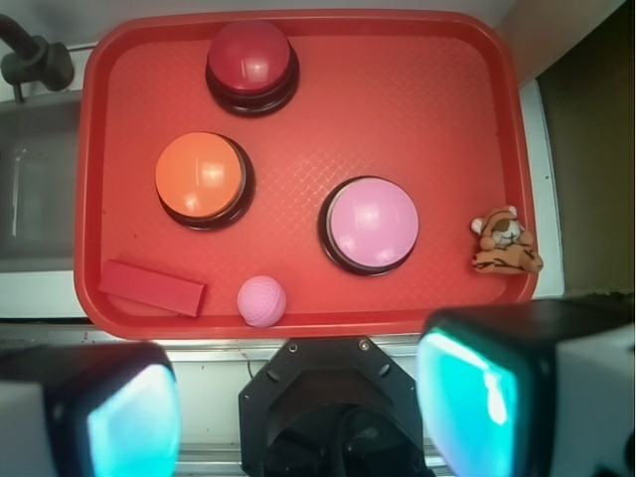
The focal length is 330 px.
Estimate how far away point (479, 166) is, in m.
0.30
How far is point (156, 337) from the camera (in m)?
0.27
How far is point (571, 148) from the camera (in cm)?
28.4
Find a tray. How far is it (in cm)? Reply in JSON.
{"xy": [451, 119], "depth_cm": 30.5}
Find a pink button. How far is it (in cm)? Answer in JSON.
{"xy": [372, 223], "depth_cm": 25.8}
